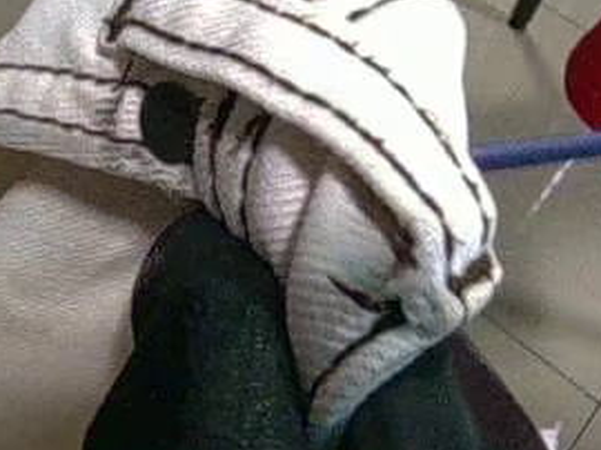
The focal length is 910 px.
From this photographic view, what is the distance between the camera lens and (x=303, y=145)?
2.70 inches

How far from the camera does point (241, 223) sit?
0.073m

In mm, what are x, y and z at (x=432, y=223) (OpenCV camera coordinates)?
(9, 0, 64)

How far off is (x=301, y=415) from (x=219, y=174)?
0.021 metres

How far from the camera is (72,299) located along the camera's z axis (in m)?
0.099

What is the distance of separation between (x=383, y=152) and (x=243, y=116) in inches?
0.50

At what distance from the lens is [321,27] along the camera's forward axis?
0.237ft

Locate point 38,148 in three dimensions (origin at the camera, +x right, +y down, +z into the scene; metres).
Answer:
(-0.025, -0.007, 0.085)

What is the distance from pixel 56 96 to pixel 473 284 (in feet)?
0.135

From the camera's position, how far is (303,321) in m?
0.067

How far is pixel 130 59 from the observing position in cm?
7.9

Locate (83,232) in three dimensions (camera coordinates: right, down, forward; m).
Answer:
(-0.023, 0.001, 0.095)

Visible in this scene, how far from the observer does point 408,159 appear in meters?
0.066

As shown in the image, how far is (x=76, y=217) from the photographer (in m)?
0.094

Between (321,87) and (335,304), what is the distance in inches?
0.63

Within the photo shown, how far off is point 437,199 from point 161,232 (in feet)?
0.108

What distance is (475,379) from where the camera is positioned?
0.214ft
